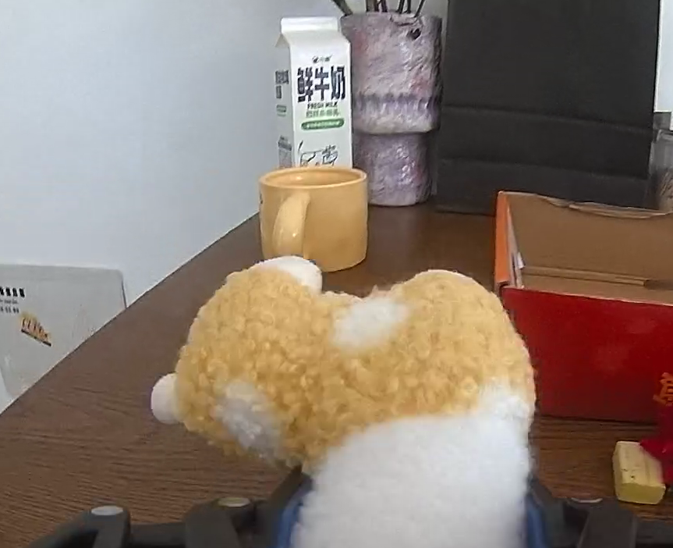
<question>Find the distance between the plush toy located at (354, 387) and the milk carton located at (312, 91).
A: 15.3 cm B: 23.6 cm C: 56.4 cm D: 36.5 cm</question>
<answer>C: 56.4 cm</answer>
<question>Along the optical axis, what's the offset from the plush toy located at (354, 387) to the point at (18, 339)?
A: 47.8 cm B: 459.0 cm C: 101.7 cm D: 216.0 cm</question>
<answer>C: 101.7 cm</answer>
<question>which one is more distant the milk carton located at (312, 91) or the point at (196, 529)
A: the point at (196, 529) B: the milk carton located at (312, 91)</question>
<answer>B: the milk carton located at (312, 91)</answer>
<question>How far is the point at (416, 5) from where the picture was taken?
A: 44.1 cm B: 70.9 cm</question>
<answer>B: 70.9 cm</answer>
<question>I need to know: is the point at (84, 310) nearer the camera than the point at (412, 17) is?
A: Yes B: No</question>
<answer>B: No</answer>
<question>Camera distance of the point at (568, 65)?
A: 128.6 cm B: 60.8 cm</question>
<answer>B: 60.8 cm</answer>
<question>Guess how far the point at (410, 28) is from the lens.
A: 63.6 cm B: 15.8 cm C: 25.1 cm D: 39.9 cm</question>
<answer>A: 63.6 cm</answer>
